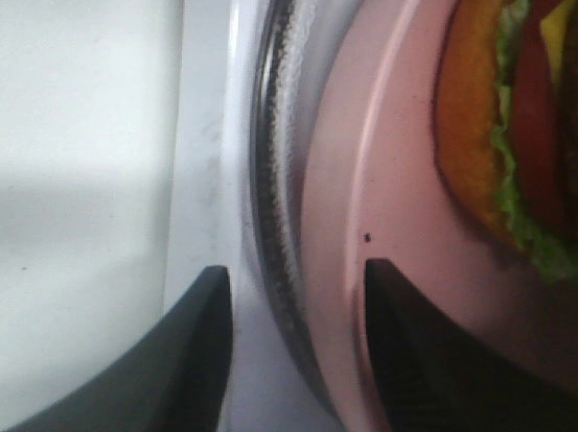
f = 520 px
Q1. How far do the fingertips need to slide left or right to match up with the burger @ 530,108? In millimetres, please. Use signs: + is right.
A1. +63

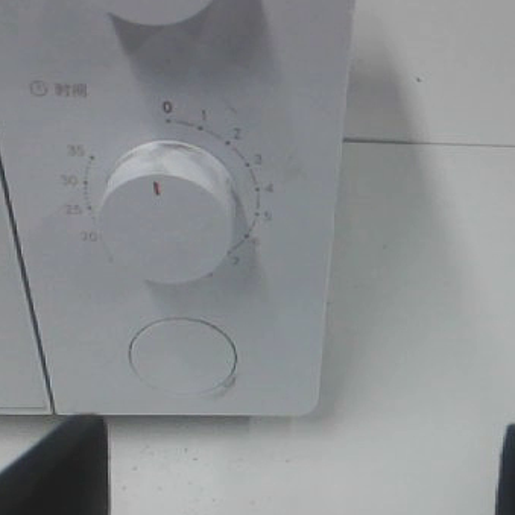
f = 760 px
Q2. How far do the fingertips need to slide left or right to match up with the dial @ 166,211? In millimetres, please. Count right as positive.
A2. -35

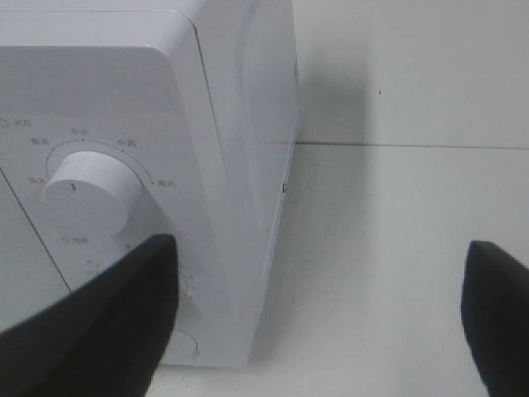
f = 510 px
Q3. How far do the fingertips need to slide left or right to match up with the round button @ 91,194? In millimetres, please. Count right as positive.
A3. -94

